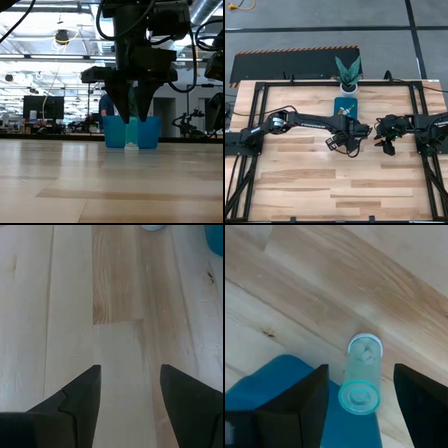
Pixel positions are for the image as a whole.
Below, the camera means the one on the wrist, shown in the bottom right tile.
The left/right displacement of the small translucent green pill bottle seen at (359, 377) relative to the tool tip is 0.1 inches to the left.
